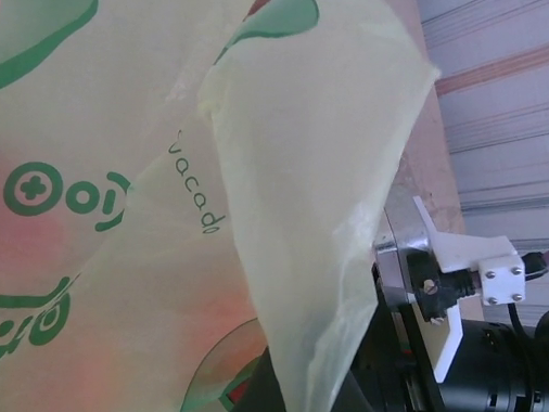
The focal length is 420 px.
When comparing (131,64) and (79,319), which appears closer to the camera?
(79,319)

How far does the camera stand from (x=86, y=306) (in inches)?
8.72

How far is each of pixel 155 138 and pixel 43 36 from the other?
87mm

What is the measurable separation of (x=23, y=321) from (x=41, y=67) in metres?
0.140

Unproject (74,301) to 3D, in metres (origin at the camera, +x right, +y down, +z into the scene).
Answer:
(-0.102, 0.049, 0.221)

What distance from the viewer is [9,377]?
20.2 centimetres

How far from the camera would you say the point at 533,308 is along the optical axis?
70.4cm

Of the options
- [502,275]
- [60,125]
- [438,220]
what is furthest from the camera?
[438,220]

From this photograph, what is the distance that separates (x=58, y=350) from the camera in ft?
0.689

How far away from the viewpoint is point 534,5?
0.599m

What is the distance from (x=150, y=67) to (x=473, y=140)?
59.1 cm

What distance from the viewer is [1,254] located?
0.704 ft

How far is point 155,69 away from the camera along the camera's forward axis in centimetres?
30.6

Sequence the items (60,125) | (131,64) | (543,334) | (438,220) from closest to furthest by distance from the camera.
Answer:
(543,334)
(60,125)
(131,64)
(438,220)

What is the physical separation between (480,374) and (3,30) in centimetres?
30.4

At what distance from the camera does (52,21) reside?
25.2 centimetres

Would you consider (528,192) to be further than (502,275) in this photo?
Yes

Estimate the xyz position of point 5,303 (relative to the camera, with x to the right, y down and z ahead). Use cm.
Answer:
(-13.0, 4.7, 21.2)

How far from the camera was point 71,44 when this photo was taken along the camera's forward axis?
0.260 meters

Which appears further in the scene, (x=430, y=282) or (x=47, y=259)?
(x=47, y=259)

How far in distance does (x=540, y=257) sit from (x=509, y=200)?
2.001 ft

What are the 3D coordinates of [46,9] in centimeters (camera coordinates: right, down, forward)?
(-13.5, -11.6, 25.0)

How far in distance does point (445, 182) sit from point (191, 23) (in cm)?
47.6
